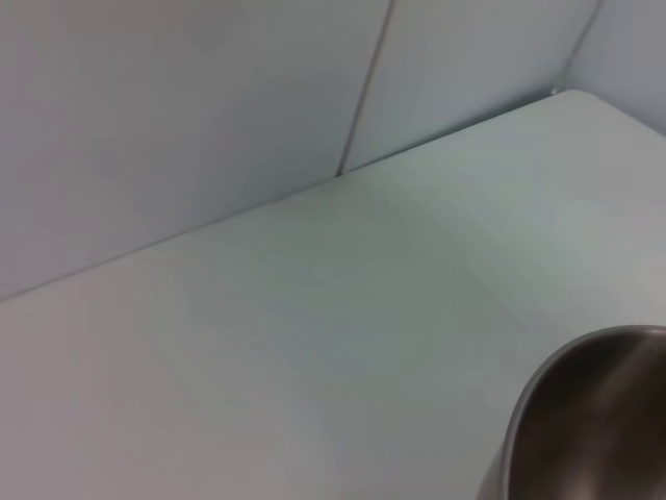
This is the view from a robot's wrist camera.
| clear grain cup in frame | false |
| the spot at (165, 276)–the spot at (309, 208) distance (centimetres) | 12 |
| grey wall position in the image | (186, 115) |
